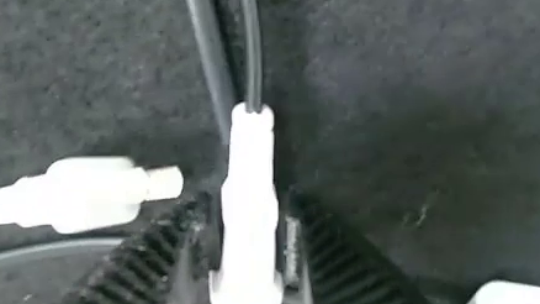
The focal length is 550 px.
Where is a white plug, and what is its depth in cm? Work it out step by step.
Pixel: (84, 193)
Edges: (63, 160), (75, 231)
Span in the image = √((75 − 63)² + (231 − 160)²) = 72 px
Actual span ≈ 1.5 cm
Distance = focal length × actual span ÷ span in the image = 550 × 1.5 ÷ 72 = 11.5 cm
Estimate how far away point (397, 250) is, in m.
0.128
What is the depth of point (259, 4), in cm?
10.1
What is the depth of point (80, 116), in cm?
11.8
